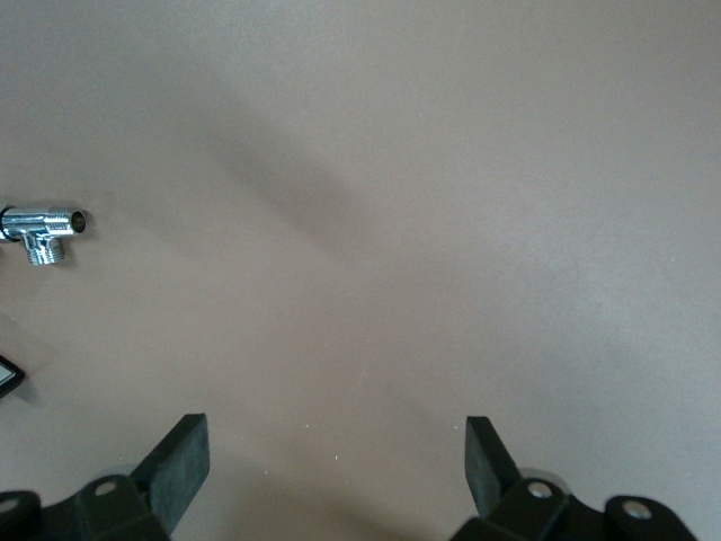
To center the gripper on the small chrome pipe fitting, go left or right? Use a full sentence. For alignment with the small chrome pipe fitting, the direction of travel is left.
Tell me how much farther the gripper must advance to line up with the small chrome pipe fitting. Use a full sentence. To be level with the small chrome pipe fitting, the gripper must still advance 4.8 inches.
